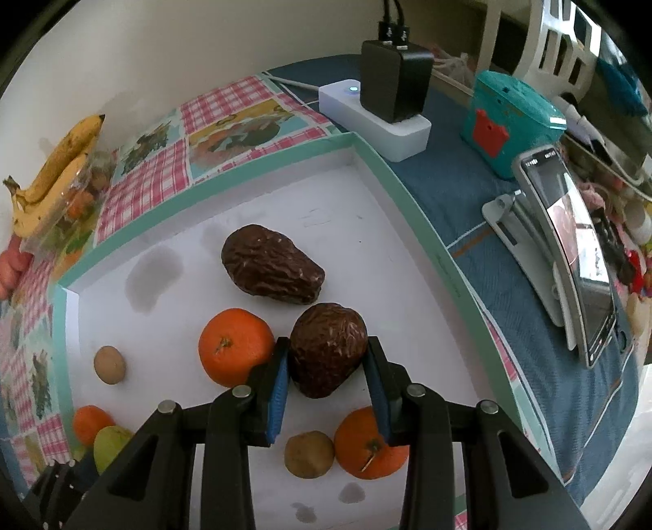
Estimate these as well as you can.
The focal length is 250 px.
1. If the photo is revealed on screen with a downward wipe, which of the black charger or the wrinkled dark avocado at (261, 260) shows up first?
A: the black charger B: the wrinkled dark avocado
A: the black charger
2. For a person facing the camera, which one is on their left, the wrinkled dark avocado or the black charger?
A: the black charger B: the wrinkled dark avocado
A: the black charger
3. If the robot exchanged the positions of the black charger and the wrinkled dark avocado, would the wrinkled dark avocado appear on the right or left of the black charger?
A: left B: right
B: right
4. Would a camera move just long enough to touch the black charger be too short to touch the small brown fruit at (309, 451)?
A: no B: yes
A: no
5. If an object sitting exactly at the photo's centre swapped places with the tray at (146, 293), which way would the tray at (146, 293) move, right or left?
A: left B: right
B: right
